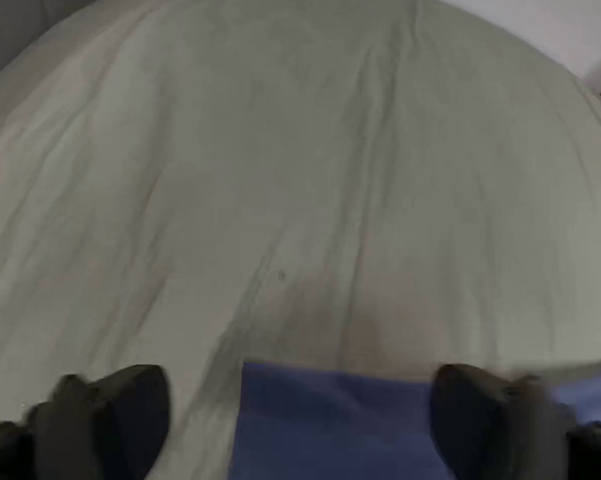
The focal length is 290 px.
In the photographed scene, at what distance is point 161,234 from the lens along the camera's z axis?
0.144m

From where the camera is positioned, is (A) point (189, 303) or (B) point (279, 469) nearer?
(B) point (279, 469)

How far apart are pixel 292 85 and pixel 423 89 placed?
0.130 metres

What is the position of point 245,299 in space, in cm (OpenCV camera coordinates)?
(-2.6, 2.8, 13.4)

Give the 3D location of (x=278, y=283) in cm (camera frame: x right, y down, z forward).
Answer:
(-1.1, 2.2, 14.0)

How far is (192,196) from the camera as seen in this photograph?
157mm

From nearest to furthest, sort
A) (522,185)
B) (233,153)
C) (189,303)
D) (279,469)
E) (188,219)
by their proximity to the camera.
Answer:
(279,469) < (189,303) < (188,219) < (233,153) < (522,185)

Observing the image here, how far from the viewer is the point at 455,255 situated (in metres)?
0.160

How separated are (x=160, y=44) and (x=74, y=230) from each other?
0.226 meters

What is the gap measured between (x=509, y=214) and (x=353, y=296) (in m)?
0.145

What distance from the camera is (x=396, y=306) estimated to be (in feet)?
0.464

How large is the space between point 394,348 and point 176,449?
0.113 m

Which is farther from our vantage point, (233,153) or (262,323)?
(233,153)

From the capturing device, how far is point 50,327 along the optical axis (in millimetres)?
112

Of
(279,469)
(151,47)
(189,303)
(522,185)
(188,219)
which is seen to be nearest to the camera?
(279,469)

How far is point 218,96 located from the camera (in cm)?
20.0

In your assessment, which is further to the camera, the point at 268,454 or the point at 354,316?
the point at 354,316

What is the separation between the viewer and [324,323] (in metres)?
0.134

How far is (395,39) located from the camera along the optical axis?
11.58 inches

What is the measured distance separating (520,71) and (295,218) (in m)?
0.502

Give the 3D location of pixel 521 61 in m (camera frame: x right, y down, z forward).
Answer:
(0.431, -0.349, 0.382)

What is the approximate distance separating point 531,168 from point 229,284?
28.3 centimetres

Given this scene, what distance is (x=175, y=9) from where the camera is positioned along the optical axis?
292 millimetres
